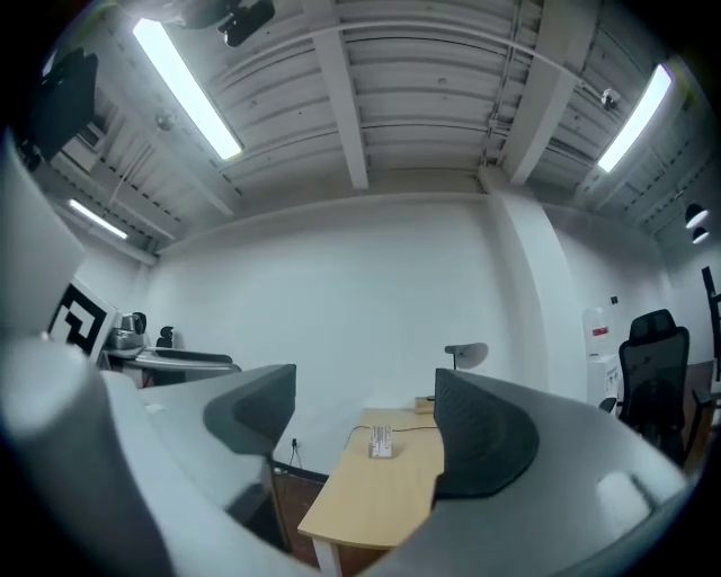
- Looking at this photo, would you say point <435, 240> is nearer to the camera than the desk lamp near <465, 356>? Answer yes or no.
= No
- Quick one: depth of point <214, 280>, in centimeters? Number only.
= 176.3
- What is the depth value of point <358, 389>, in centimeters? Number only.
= 113.7
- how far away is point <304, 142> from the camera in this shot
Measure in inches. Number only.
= 52.8
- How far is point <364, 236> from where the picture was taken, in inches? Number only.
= 60.3
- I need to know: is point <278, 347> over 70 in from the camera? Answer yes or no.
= No
